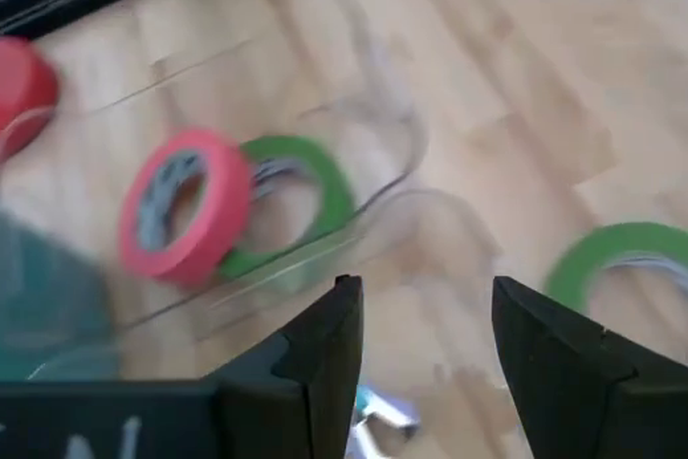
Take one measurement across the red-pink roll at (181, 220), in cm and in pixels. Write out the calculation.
Real size ~ 10.7 cm
Edge pixels: (153, 277), (222, 138)
Size in pixels = sqrt((222 - 153)**2 + (277 - 138)**2) = 155 px
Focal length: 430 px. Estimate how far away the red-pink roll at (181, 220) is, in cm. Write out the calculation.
Depth = focal length * real size / size in pixels = 430 * 10.7 / 155 = 29.7 cm
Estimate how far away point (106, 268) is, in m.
0.354
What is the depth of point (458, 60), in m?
0.373
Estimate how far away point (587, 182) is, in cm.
31.4
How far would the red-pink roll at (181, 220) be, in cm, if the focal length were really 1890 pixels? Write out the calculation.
Depth = focal length * real size / size in pixels = 1890 * 10.7 / 155 = 130.5 cm
